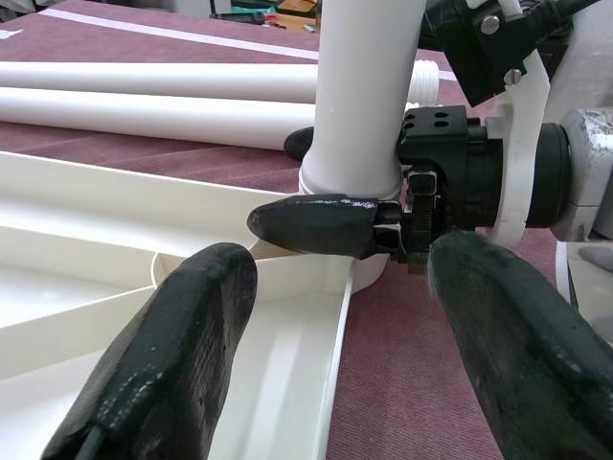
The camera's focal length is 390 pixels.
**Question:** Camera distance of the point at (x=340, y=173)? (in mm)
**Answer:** around 151 millimeters

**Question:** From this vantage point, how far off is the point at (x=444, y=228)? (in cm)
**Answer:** around 15.6 centimeters

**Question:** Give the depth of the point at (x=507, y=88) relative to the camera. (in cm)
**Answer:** around 12.6 centimeters

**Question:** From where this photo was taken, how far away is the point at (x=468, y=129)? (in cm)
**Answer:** around 14.5 centimeters

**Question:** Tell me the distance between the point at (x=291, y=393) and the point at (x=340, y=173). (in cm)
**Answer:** around 8.8 centimeters

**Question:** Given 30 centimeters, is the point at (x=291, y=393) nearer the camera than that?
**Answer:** yes

